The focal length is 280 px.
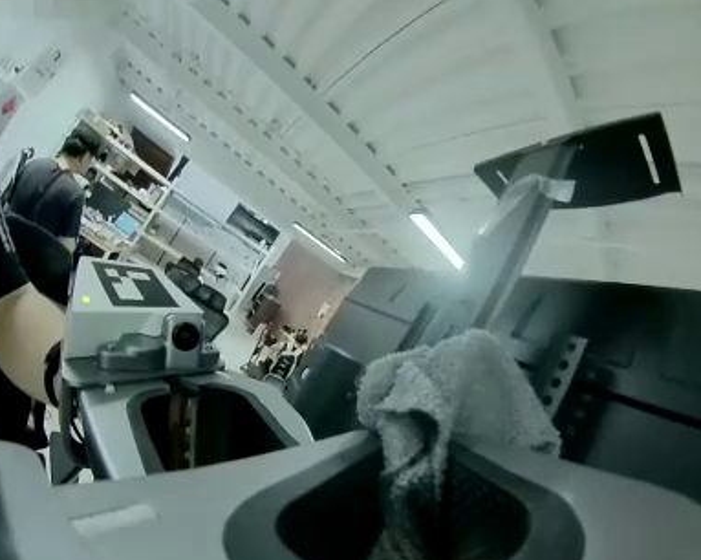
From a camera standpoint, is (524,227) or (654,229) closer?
(524,227)

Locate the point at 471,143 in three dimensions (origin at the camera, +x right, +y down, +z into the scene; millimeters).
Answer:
(766, -924, 1619)

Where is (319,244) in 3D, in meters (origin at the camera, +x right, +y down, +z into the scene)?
(-0.572, -0.648, 5.105)

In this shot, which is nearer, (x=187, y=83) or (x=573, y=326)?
(x=573, y=326)

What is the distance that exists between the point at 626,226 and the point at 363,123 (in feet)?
6.900

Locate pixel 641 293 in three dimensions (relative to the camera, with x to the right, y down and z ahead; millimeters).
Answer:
(276, 11, 176)

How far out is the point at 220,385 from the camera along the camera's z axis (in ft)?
0.549

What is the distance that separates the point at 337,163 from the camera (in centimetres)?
300.9

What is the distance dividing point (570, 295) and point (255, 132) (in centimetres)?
392.5

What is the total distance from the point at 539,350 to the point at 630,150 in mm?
233

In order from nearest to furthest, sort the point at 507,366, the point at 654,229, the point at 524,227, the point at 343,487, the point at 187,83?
1. the point at 343,487
2. the point at 507,366
3. the point at 524,227
4. the point at 654,229
5. the point at 187,83

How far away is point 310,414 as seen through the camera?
281 millimetres

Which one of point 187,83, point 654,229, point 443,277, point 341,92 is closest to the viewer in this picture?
point 443,277

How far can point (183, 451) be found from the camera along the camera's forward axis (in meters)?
0.160

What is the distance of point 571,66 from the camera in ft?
2.589

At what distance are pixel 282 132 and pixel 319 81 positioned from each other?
1.249m

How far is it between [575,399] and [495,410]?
0.157 meters

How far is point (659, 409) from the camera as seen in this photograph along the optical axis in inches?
4.26

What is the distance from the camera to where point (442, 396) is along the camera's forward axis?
0.091 m

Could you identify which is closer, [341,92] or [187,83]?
[341,92]

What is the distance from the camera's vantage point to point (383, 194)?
8.639ft

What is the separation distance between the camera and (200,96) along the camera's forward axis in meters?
2.958

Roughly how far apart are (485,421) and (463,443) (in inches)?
0.76
